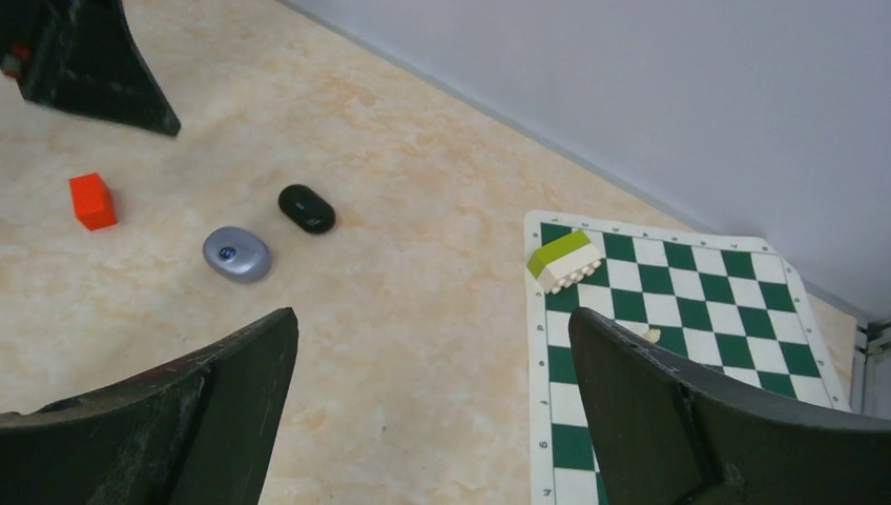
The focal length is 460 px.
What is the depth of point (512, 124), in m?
0.634
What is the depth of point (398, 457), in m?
0.375
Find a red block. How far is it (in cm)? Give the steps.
Pixel: (90, 195)
Edges: (85, 174), (98, 227)
Size in the image = sqrt((98 - 85)^2 + (227 - 174)^2) = 55 px
True size: about 5.5 cm
Depth = focal length * true size / size in the image = 460 * 5.5 / 55 = 46.0 cm
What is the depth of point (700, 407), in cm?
7.6
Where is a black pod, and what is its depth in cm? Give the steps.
Pixel: (305, 207)
Edges: (295, 222), (318, 195)
Size in the image = sqrt((318 - 295)^2 + (222 - 195)^2) = 35 px
True size: about 3.6 cm
Depth = focal length * true size / size in the image = 460 * 3.6 / 35 = 47.3 cm
